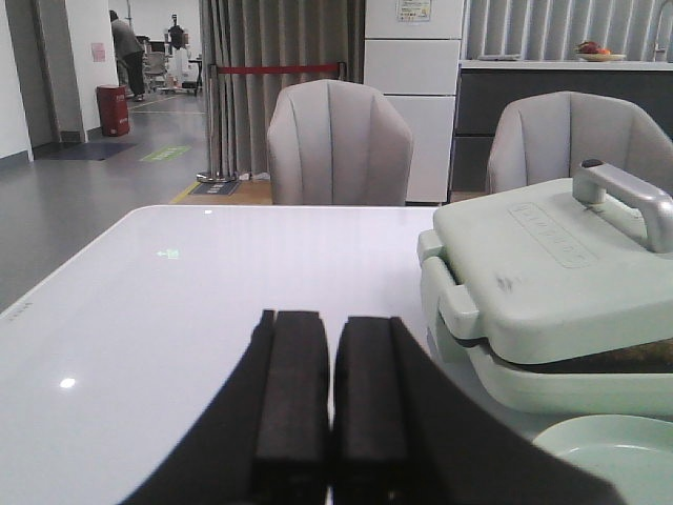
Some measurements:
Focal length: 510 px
(1) For this image, determine the depth of the surface at <600, 314>.
Solution: 0.341 metres
(2) how far is it the surface at <322, 264> to the surface at <501, 160>
Solution: 0.787 metres
(3) How far from the camera would you say the surface at <596, 257> is?
Solution: 0.391 metres
(4) How much distance separates the camera from the surface at <556, 290>?
Solution: 0.367 metres
(5) Tell me the distance between the surface at <207, 374> and the surface at <556, 290>.
Solution: 0.289 metres
(6) Quick one: the surface at <501, 160> nearer the lens than the surface at <207, 374>? Answer yes or no.
Solution: No
(7) Measure the straight-line distance from the surface at <516, 132> to the surface at <596, 257>.
Solution: 1.022 metres
